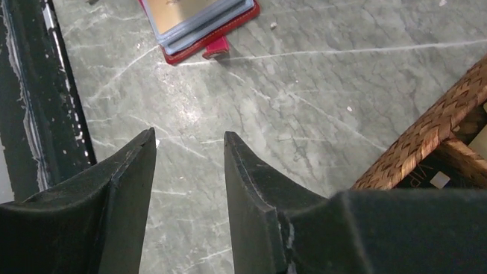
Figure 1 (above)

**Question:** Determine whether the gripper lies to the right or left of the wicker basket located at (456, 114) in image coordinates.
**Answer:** left

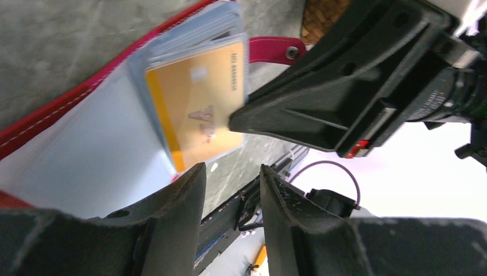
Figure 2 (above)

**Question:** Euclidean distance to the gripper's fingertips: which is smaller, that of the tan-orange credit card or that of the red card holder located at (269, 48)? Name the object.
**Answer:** the tan-orange credit card

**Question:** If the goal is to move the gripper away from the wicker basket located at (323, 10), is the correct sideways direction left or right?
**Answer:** left

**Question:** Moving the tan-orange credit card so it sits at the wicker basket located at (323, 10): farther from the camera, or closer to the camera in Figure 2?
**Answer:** farther

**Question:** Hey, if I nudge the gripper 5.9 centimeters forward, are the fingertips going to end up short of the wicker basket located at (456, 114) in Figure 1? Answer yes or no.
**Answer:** no

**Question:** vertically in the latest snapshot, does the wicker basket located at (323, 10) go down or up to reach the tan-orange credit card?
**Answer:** down

